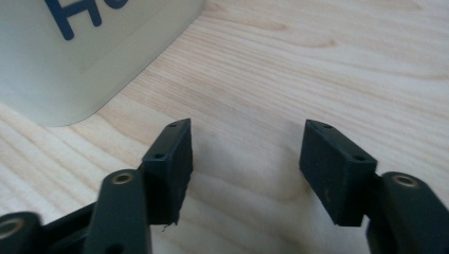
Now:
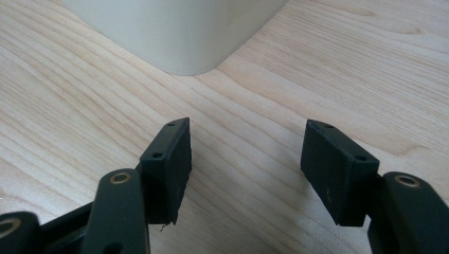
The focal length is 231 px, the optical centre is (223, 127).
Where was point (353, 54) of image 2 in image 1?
[255, 79]
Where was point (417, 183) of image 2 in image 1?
on the gripper
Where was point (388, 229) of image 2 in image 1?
on the gripper
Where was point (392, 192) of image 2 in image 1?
on the gripper
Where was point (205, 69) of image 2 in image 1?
[81, 118]
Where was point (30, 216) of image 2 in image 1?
on the gripper
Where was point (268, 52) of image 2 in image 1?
[159, 87]
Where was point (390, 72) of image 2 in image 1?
[293, 97]
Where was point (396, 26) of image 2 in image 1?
[309, 40]
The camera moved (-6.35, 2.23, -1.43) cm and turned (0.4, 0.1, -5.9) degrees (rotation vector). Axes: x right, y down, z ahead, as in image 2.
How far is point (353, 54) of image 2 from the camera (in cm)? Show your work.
Match in image 1: (255, 79)
Lens distortion: small
With the camera's turn undone = (255, 79) rotated by (-0.4, -0.1, 5.9) degrees = (259, 84)
Parallax in x = 259 - 353 = -94 px
Pixels from centre = 259 - 223 = 36 px
Depth = (focal length × move right - pixels from centre × move ahead) / parallax = (231 × (-6.35) - 36 × (-1.43)) / (-94) = (-1466.85 - (-51.48)) / (-94) = -1415.37 / (-94) = 15.1 cm
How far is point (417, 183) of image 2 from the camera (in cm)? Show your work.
Match in image 1: it moves with the camera, so can't triangulate
Depth by eye ≈ 6.3 cm
